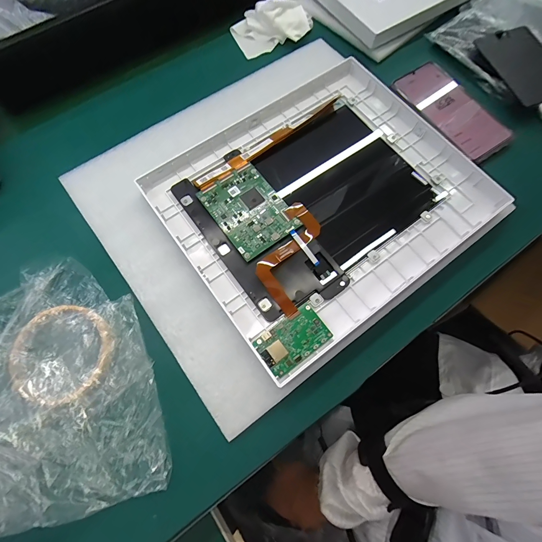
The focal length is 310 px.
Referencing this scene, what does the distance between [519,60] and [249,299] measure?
0.44 meters

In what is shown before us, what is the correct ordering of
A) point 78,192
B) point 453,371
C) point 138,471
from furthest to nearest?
point 453,371 > point 78,192 > point 138,471

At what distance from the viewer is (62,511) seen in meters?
0.23

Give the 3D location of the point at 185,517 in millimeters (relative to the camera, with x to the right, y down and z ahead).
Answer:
(-70, 202, 250)

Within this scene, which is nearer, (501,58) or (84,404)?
(84,404)

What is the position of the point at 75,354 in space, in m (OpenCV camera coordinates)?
(-0.175, 0.075, 0.275)

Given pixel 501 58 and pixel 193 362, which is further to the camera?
pixel 501 58

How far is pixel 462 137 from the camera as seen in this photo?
36.6cm

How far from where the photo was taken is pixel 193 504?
253 mm

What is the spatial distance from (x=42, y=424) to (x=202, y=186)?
9.94 inches

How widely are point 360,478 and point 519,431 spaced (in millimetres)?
168

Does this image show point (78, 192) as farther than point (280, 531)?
No

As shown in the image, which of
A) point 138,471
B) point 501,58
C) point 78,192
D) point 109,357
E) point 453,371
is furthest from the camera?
point 453,371

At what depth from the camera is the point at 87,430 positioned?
0.25 metres

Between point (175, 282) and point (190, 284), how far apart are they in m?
0.02

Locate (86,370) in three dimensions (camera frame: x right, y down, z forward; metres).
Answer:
(-0.163, 0.088, 0.271)

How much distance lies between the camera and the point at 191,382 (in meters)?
0.28

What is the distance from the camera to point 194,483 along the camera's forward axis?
0.26 metres

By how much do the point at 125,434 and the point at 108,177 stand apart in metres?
0.26

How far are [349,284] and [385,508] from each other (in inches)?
9.53

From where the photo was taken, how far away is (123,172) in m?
0.34

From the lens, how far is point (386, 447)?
0.33 meters

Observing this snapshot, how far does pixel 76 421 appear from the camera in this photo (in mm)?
255
